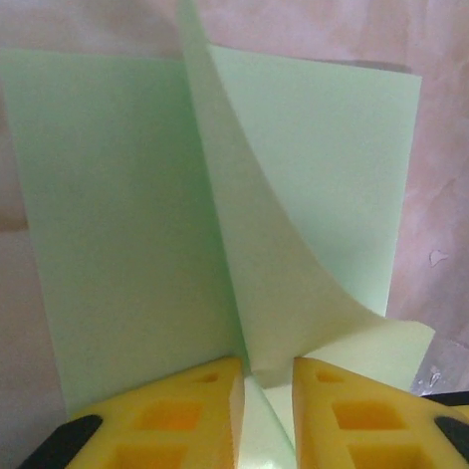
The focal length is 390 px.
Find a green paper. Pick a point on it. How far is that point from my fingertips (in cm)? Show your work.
Where the fingertips would meet: pixel (266, 376), depth ≈ 9.4 cm
Green paper: pixel (126, 237), depth ≈ 6.6 cm
Forward = object depth − fingertip depth = 6.6 − 9.4 = -2.8 cm
Right of the fingertips ≈ -2.4 cm
Down from the fingertips ≈ -3.4 cm
Straight-line distance = √(forward² + right² + down²) = √((-2.8)² + (-2.4)² + (-3.4)²) = 5.0 cm
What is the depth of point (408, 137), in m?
0.117
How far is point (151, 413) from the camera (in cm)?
7.1
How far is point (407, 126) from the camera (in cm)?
11.5
